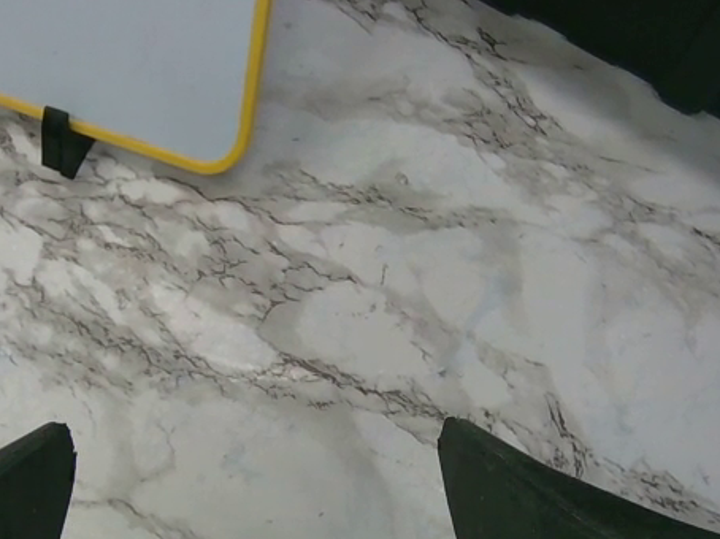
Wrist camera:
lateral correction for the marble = Right
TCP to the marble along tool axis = 167 mm
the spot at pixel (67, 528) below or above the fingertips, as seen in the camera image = Below
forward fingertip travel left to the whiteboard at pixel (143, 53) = 209 mm
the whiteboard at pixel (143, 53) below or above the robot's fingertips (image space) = Above
